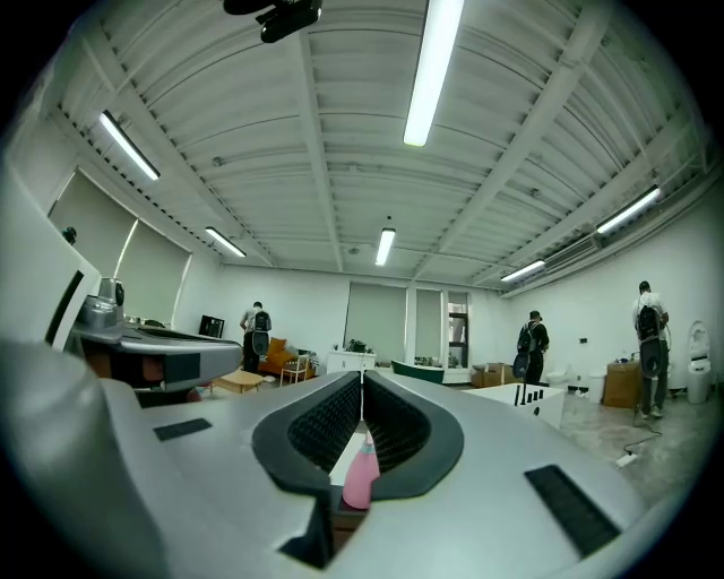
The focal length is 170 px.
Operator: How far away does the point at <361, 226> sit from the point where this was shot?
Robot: 9.2 ft
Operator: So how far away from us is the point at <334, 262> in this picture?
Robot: 14.1 ft
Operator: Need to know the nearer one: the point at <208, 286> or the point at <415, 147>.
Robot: The point at <415, 147>
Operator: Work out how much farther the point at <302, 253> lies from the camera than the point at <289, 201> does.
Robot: 5.4 ft
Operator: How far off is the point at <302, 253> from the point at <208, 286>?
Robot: 9.9 ft
